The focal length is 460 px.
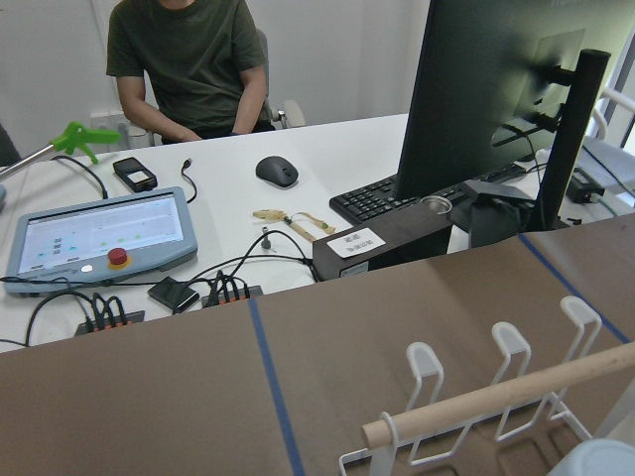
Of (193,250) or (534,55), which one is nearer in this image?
(534,55)

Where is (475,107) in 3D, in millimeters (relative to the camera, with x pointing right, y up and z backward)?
(223, 183, -651)

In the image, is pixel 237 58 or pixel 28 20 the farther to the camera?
pixel 28 20

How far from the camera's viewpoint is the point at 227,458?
1.365 ft

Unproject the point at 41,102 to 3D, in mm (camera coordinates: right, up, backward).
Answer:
(-1263, 610, -2081)

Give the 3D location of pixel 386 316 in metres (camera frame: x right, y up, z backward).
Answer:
(0.081, -0.097, -0.552)

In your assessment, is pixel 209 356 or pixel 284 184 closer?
pixel 209 356

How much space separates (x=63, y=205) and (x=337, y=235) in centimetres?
58.0

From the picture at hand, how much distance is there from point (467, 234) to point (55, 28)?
1.969 metres

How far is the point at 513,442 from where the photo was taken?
0.428 m

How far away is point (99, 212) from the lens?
33.60 inches

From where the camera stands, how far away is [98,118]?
218.5cm

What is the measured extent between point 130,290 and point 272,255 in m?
0.235

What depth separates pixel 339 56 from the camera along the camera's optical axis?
7.995ft

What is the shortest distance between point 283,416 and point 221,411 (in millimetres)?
61

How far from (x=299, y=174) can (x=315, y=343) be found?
1.861 ft

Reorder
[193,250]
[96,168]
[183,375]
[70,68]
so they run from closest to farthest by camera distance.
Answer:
[183,375] → [193,250] → [96,168] → [70,68]

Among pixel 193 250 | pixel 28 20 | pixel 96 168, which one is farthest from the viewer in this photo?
pixel 28 20

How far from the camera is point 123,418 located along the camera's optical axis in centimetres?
44.6

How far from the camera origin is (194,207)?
36.11 inches

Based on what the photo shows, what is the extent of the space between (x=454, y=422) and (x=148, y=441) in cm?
30.1

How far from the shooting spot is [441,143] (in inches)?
26.03

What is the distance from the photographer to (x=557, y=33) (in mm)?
654
